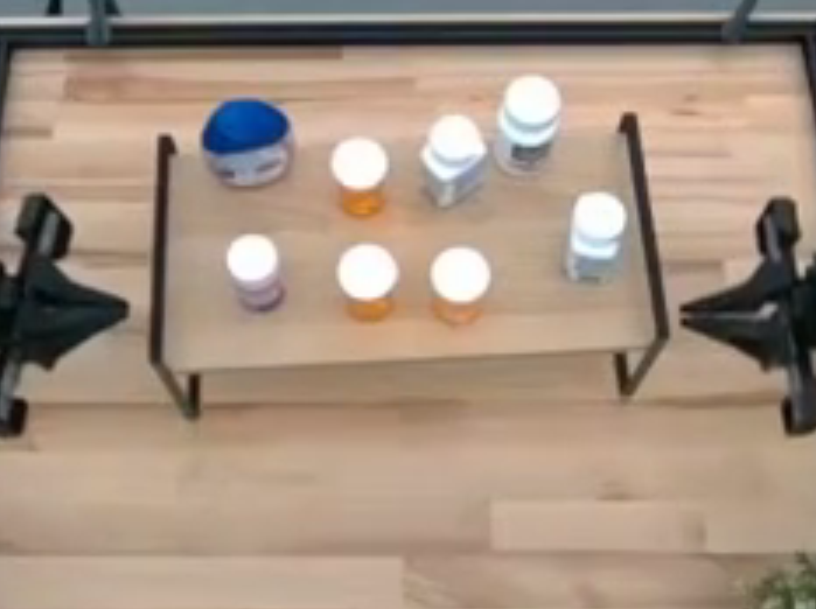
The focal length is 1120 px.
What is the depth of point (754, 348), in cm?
87.6
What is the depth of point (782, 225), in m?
0.870
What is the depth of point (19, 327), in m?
0.799
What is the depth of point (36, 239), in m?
0.869
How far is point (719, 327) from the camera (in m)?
0.860
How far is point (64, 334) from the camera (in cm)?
82.9
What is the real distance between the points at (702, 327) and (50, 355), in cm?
49.6
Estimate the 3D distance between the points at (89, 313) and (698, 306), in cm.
46.3
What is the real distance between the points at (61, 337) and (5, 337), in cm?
4.2
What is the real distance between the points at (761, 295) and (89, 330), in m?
0.514
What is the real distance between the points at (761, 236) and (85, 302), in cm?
54.5
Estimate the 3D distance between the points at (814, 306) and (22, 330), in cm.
58.6
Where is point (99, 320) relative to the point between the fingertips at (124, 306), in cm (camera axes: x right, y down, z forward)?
-1.7, 1.0, -0.6
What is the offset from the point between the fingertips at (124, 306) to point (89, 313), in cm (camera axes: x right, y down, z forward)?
-2.4, 0.4, -0.7
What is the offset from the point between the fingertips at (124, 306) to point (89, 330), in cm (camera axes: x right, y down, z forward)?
-2.7, 1.8, 0.3
